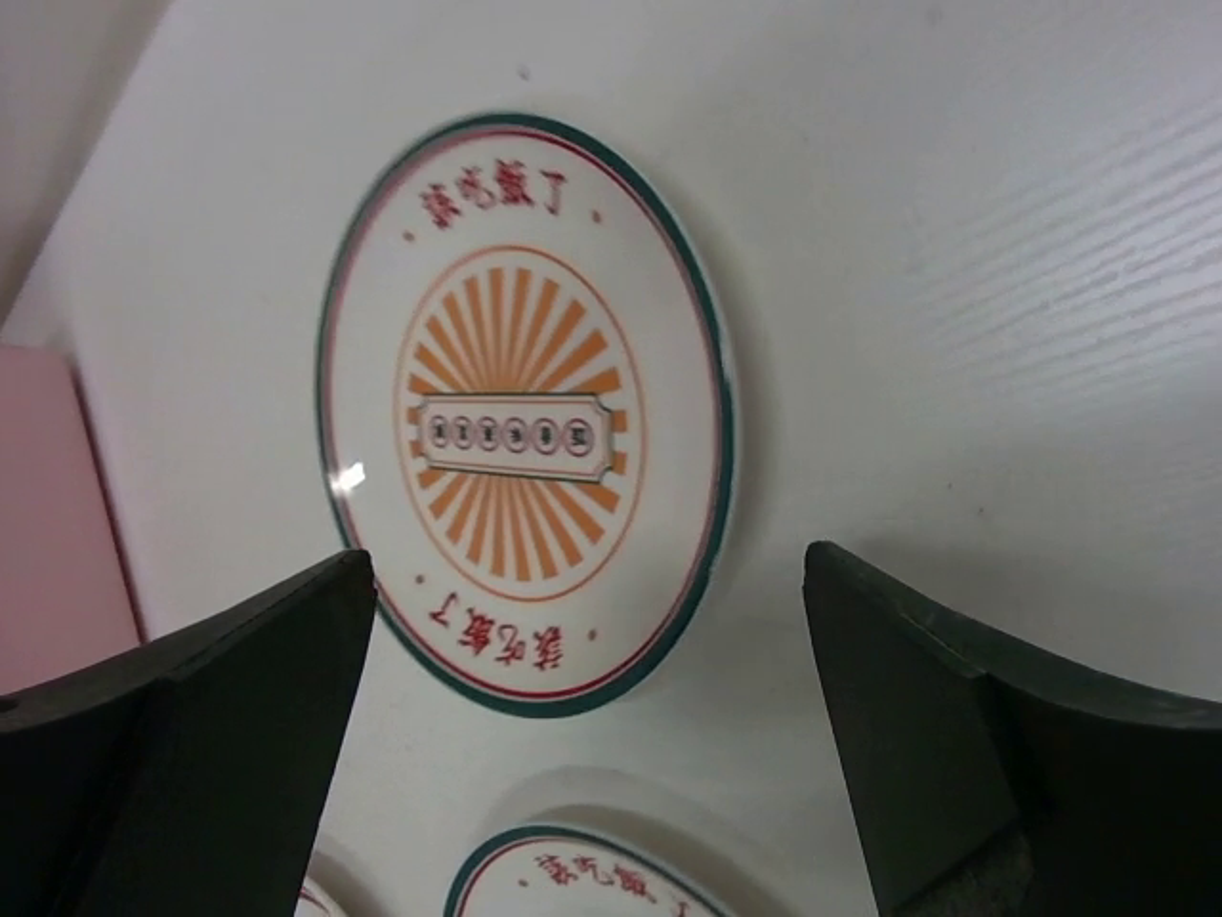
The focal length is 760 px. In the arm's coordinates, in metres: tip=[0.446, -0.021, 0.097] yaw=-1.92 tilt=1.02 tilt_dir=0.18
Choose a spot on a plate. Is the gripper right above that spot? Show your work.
Plate: pixel (527, 405)
Spot straight below the gripper: (712, 535)
Error right in the picture ~ -0.070 m
Error up in the picture ~ 0.034 m
Picture right, in the arm's axes = (cos(yaw), sin(yaw)) = (cos(-1.92), sin(-1.92)) = (-0.342, -0.940)
Picture up, in the arm's axes = (-sin(yaw), cos(yaw)) = (0.940, -0.342)
Move = error right * picture right + error up * picture up = -0.070 * (-0.342, -0.940) + 0.034 * (0.940, -0.342) = (0.056, 0.054) m
Goal = tip + move = (0.446, -0.021) + (0.056, 0.054) = (0.502, 0.033) m
Distance to move = sqrt(0.056**2 + 0.054**2) = 0.078 m
Lined up (within 0.02 m)? 0.078 >= 0.02, so no
